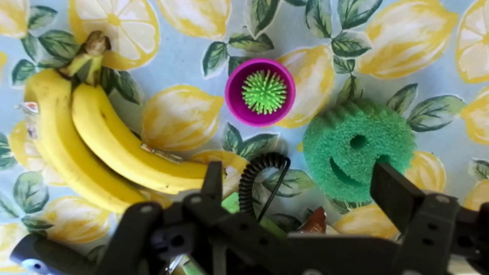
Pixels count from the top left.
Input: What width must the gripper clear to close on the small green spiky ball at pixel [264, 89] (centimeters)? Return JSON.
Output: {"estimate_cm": 3.9}
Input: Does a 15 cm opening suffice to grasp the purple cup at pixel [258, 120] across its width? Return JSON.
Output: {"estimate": true}
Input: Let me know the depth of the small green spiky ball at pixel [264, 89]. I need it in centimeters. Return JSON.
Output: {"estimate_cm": 25.0}
